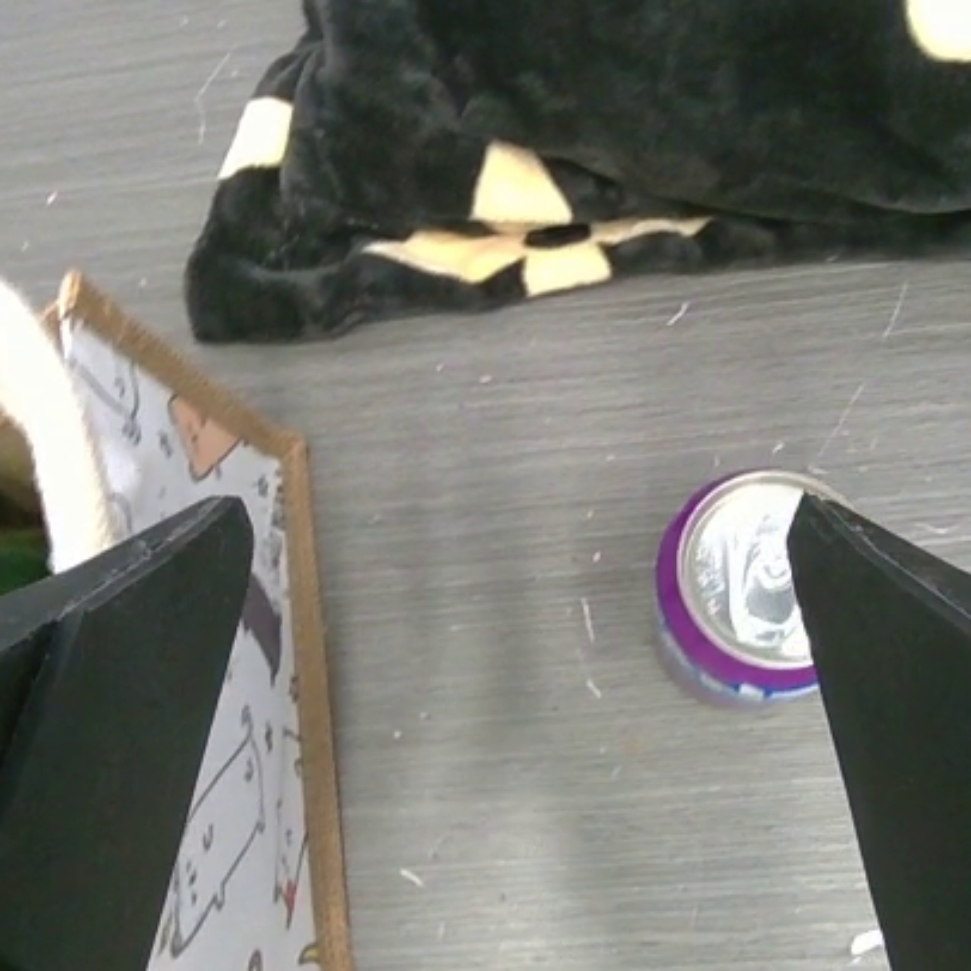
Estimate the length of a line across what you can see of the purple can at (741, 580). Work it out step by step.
Real size ≈ 6.5 cm
Edge pixels: (729, 700), (752, 472)
Size in pixels = √((752 - 729)² + (700 - 472)²) = 229 px
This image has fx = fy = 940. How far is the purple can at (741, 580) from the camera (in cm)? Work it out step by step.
Distance from the camera = focal length × real size / size in pixels = 940 × 6.5 / 229 = 26.7 cm
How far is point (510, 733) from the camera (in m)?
0.357
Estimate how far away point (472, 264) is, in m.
0.416
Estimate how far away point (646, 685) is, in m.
0.358
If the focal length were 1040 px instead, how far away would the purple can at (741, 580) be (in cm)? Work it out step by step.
Distance from the camera = focal length × real size / size in pixels = 1040 × 6.5 / 229 = 29.5 cm
